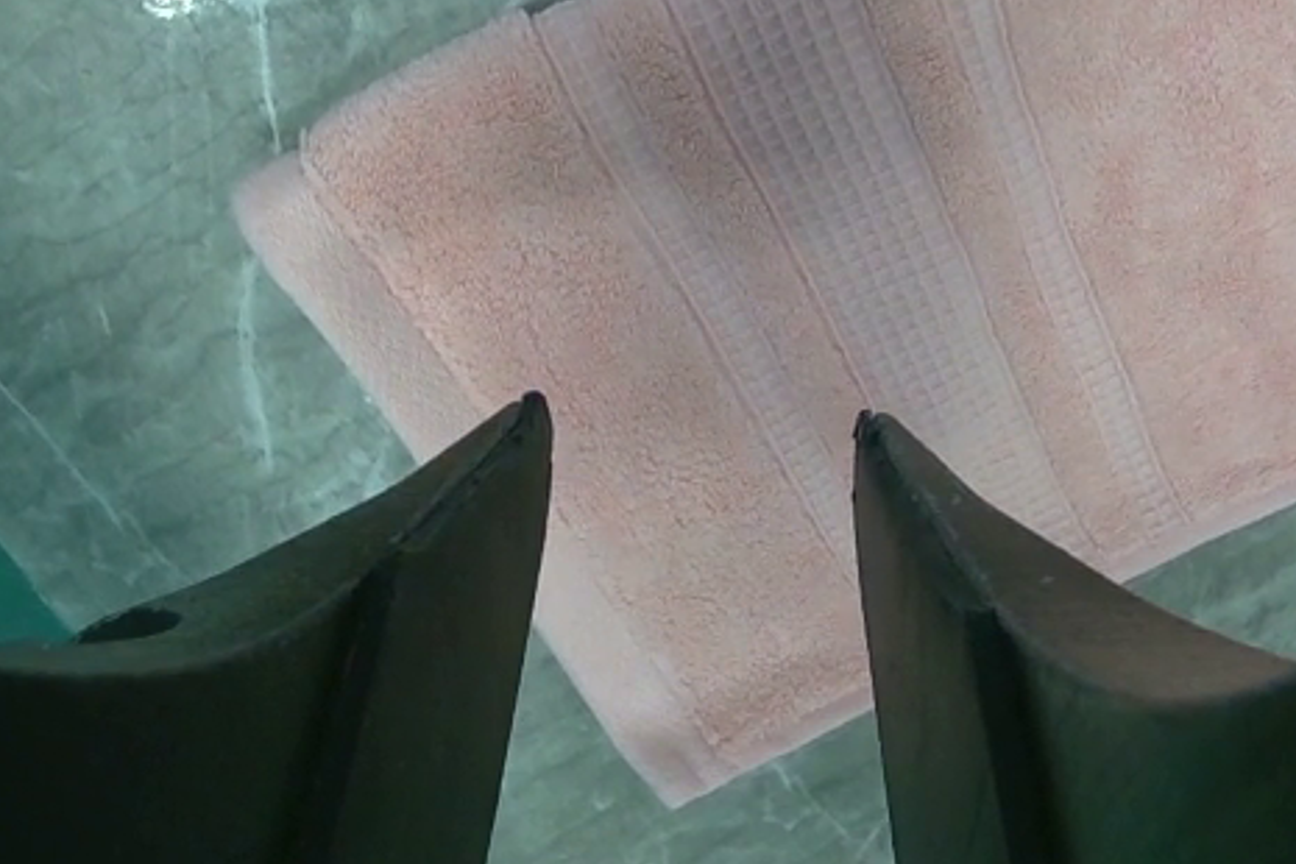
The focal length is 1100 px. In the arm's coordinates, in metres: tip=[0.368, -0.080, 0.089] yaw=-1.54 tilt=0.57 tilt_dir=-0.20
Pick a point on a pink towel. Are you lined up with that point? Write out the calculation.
Pink towel: at (1152, 129)
Going straight down, the gripper lands at: (662, 267)
Offset right in the picture: about 0.101 m
Offset up in the picture: about 0.027 m
Picture right, in the arm's axes = (cos(yaw), sin(yaw)) = (cos(-1.54), sin(-1.54)) = (0.031, -1.000)
Picture up, in the arm's axes = (-sin(yaw), cos(yaw)) = (1.000, 0.031)
Move = offset right * picture right + offset up * picture up = 0.101 * (0.031, -1.000) + 0.027 * (1.000, 0.031) = (0.030, -0.100) m
New position = tip + move = (0.368, -0.080) + (0.030, -0.100) = (0.398, -0.180) m
Distance to move = sqrt(0.030^2 + (-0.100)^2) = 0.104 m
Lined up (within 0.02 m)? 0.104 >= 0.02, so no
